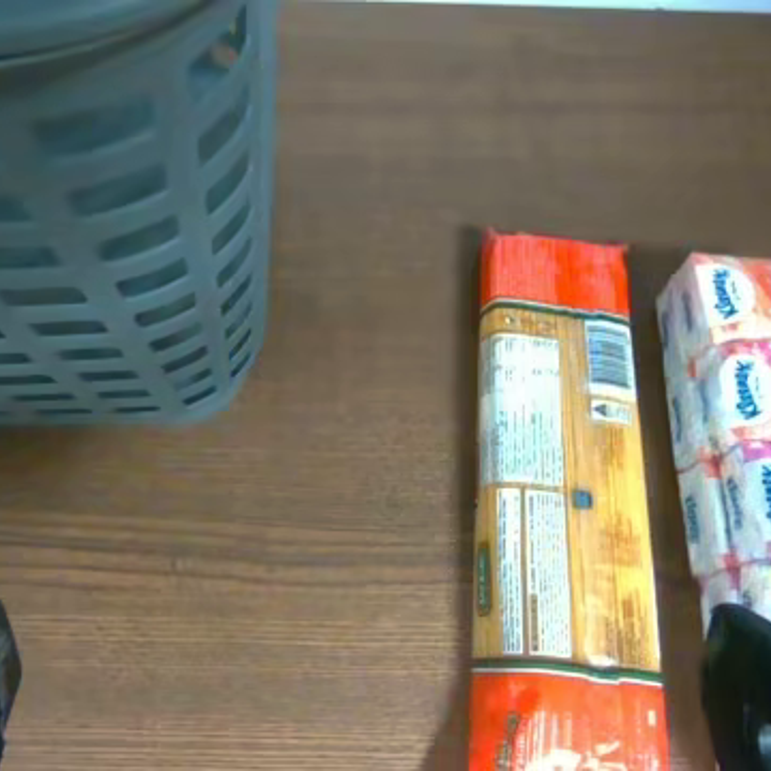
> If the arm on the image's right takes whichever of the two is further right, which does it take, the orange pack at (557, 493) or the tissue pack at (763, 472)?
the tissue pack
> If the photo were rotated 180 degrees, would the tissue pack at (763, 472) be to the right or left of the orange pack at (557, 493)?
left
